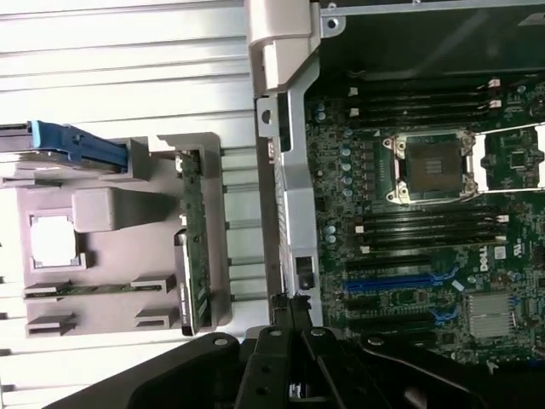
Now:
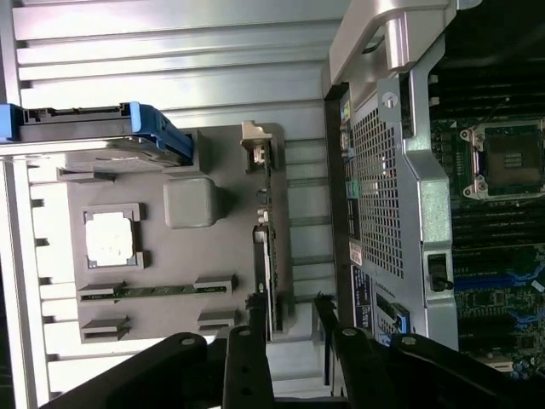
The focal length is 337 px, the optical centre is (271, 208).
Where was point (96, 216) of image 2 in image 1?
[41, 219]
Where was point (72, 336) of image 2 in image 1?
[20, 331]
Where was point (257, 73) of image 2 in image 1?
[195, 85]
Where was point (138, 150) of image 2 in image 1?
[51, 162]
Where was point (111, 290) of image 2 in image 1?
[54, 289]
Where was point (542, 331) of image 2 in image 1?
[462, 327]
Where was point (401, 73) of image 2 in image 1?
[279, 93]
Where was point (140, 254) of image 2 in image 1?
[82, 255]
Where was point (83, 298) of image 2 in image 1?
[27, 296]
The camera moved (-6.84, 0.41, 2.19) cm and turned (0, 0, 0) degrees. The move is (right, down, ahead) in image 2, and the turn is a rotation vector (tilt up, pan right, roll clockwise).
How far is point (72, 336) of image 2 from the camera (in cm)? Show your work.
Match in image 1: (20, 331)
Lens distortion: small
Without the rotation = (20, 331) rotated by (0, 0, 0) degrees = (20, 331)
Shift in x = 20 - 72 = -52 px
Pixels from centre = 20 - 271 = -251 px
Depth = (focal length * move right - pixels from centre * move ahead) / shift = (337 * (-6.84) - (-251) * 2.19) / (-52) = (-2305.08 - (-549.69)) / (-52) = -1755.39 / (-52) = 33.8 cm
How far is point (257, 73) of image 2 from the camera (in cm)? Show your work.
Match in image 1: (195, 85)
Lens distortion: small
Without the rotation = (195, 85) rotated by (0, 0, 0) degrees = (195, 85)
Shift in x = 195 - 257 = -62 px
Pixels from centre = 195 - 271 = -76 px
Depth = (focal length * move right - pixels from centre * move ahead) / shift = (337 * (-6.84) - (-76) * 2.19) / (-62) = (-2305.08 - (-166.44)) / (-62) = -2138.64 / (-62) = 34.5 cm
